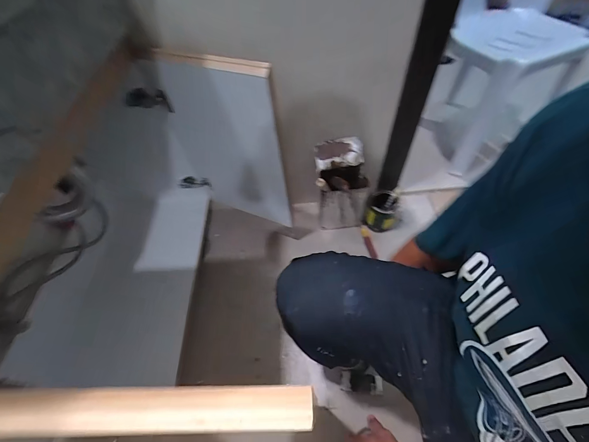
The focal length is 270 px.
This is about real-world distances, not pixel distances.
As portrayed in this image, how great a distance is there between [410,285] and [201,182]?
31.99 inches

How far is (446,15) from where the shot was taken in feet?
1.90

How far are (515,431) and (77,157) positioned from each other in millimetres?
1144

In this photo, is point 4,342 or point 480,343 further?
point 4,342

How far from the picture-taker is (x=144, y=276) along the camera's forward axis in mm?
792

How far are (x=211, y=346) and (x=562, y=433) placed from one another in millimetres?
772

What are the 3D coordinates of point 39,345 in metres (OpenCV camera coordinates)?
(-0.609, 0.298, 0.640)

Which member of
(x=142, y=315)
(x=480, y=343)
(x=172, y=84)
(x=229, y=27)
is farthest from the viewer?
(x=142, y=315)

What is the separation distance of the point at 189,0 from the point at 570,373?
82.7 centimetres

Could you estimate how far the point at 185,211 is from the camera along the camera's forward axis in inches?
40.85

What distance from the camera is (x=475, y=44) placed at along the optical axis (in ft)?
3.33

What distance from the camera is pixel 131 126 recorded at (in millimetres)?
807

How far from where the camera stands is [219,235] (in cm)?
105.4

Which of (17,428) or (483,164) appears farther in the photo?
(483,164)

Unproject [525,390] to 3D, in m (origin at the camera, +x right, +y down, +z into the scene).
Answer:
(0.201, 0.148, 0.233)

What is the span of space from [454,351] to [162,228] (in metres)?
1.01

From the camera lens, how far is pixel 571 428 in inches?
7.74

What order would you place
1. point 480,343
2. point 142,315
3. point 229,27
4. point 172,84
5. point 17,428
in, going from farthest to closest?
1. point 142,315
2. point 172,84
3. point 229,27
4. point 480,343
5. point 17,428

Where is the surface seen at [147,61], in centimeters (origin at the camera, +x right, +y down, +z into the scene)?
(-35.1, -38.2, 64.1)

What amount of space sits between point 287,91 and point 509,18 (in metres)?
0.99

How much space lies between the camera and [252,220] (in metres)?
1.08

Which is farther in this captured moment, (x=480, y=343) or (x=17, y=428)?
(x=480, y=343)

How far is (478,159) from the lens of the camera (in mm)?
1092
